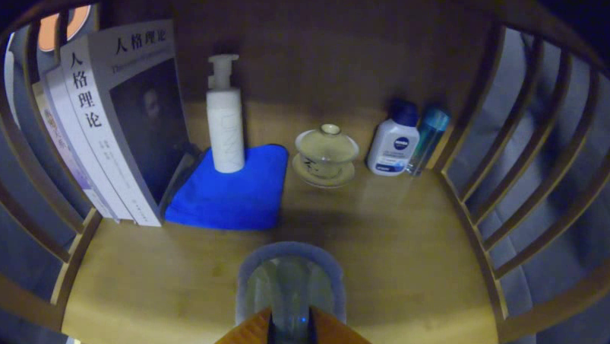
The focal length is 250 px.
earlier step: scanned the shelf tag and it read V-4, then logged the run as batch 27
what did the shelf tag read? it read V-4
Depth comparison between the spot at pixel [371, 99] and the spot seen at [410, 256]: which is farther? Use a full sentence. Of the spot at pixel [371, 99] and the spot seen at [410, 256], the one sitting further away is the spot at pixel [371, 99].
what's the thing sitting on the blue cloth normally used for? dispensing liquid or foam
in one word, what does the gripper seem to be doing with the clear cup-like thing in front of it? grasping
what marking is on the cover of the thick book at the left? it has chinese characters in the title above a dark picture of a person.
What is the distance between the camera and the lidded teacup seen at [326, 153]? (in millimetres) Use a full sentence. The camera is separated from the lidded teacup seen at [326, 153] by 301 mm.
